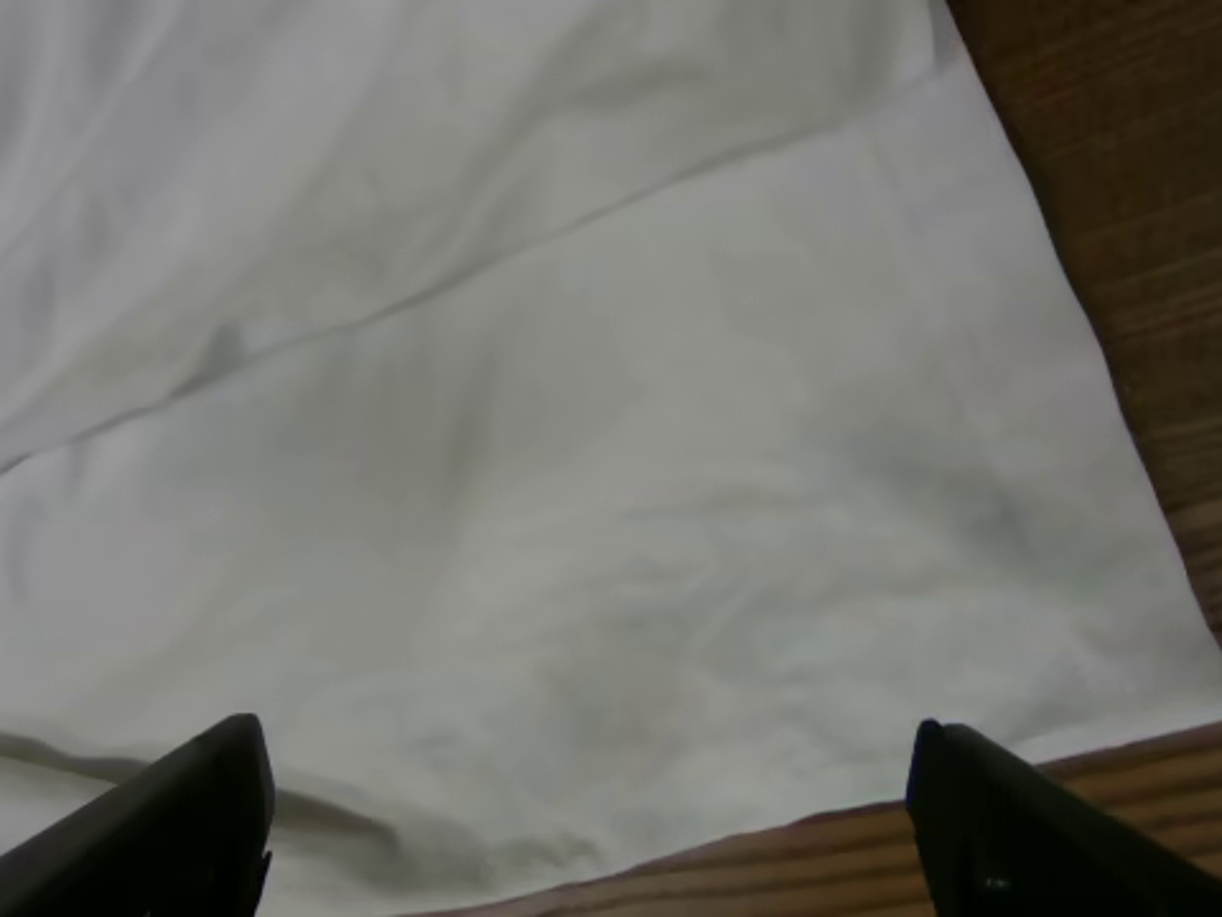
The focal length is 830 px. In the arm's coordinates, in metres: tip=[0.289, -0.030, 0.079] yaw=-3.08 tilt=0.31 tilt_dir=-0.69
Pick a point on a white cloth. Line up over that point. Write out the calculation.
White cloth: pixel (505, 327)
Spot straight below the gripper: (705, 527)
Error right in the image ≈ -0.046 m
Error up in the image ≈ 0.042 m
Image right, in the arm's axes = (cos(yaw), sin(yaw)) = (cos(-3.08), sin(-3.08)) = (-0.998, -0.062)
Image up, in the arm's axes = (-sin(yaw), cos(yaw)) = (0.062, -0.998)
Move = error right × image right + error up × image up = -0.046 × (-0.998, -0.062) + 0.042 × (0.062, -0.998) = (0.049, -0.039) m
Goal = tip + move = (0.289, -0.030) + (0.049, -0.039) = (0.338, -0.069) m
Length of the move = √(0.049² + (-0.039)²) = 0.063 m
Lined up before the move (within 0.02 m)? 0.063 ≥ 0.02, so no
